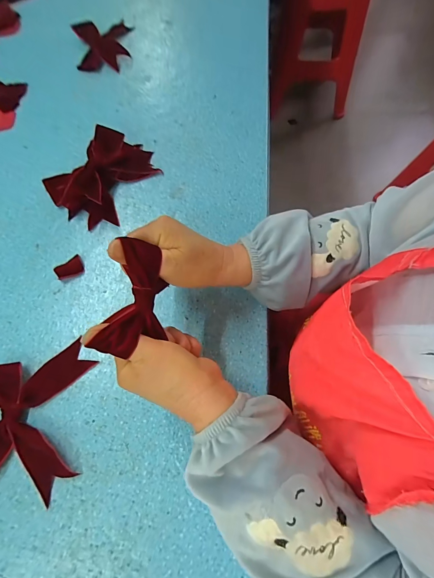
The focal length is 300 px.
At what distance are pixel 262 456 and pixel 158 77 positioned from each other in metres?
0.556

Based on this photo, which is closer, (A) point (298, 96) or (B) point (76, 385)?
(B) point (76, 385)

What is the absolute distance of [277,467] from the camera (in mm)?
219

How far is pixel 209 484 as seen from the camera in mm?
223

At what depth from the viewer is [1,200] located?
42.3 centimetres

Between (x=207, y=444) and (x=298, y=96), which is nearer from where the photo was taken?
(x=207, y=444)

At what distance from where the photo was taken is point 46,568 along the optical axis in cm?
27.1

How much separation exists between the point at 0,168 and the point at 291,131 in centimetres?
134.8

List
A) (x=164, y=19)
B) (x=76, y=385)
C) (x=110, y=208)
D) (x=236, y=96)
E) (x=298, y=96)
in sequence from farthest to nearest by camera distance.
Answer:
(x=298, y=96)
(x=164, y=19)
(x=236, y=96)
(x=110, y=208)
(x=76, y=385)

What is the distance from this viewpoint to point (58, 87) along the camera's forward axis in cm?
50.1

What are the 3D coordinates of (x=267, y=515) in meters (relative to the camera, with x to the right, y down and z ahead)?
(0.035, 0.158, 0.209)

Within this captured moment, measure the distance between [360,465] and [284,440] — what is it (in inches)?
2.20

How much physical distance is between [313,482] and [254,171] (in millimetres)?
365

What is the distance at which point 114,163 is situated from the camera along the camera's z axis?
16.25 inches

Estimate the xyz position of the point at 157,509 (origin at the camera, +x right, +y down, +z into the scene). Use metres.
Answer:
(-0.057, 0.211, 0.286)

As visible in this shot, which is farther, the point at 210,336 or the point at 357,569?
the point at 210,336

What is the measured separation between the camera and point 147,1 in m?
0.557

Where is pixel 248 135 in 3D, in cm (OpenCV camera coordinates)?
(4.6, -22.6, 44.2)

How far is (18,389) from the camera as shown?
1.052 ft

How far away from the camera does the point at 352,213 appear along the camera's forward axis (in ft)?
1.097

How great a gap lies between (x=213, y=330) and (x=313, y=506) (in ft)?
0.605

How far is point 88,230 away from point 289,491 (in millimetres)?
363

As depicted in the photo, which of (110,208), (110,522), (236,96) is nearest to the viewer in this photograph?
(110,522)
